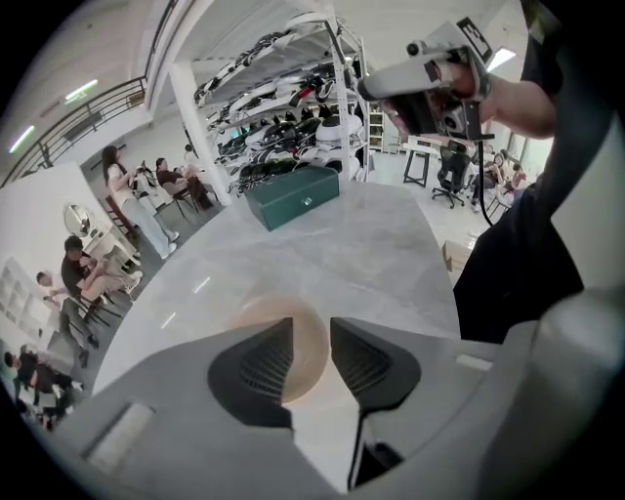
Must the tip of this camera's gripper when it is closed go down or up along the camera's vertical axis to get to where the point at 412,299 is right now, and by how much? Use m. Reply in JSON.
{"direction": "down", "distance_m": 0.029}

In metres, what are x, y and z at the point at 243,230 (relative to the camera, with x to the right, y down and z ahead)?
(-0.193, -0.044, 0.393)

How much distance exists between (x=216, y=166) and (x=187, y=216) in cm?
147.0

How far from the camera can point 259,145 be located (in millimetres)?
1322

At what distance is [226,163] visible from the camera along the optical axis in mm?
1629

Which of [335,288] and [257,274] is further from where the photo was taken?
[257,274]

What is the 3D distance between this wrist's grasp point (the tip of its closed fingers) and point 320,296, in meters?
0.121

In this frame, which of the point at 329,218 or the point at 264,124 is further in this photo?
the point at 264,124

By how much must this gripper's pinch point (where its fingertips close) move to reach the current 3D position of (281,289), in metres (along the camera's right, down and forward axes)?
(-0.060, 0.021, 0.136)

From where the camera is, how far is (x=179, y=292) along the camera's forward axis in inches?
10.48

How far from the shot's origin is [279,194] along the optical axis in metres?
0.351

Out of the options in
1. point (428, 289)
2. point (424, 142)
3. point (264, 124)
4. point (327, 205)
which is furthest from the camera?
point (424, 142)

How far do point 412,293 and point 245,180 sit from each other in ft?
7.067

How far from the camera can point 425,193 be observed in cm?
237.5

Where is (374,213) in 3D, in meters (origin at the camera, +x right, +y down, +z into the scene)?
(0.163, -0.087, 0.364)

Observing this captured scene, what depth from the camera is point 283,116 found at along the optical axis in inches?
58.01

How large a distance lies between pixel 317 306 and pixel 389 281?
124 mm

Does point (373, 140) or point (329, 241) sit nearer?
point (329, 241)

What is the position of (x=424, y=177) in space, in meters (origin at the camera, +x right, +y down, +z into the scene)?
(2.374, -1.469, 2.516)

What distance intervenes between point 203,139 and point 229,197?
1000 millimetres

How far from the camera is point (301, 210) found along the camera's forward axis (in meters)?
0.394

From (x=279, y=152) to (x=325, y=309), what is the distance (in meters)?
1.344

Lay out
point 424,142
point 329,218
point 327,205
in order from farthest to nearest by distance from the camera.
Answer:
point 424,142
point 327,205
point 329,218

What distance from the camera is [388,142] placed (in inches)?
173.94

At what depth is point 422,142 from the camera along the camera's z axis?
3.688m

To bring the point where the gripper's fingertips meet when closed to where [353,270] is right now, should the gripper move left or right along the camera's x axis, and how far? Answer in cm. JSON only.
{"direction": "right", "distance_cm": 6.4}

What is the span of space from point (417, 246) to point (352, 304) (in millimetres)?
189
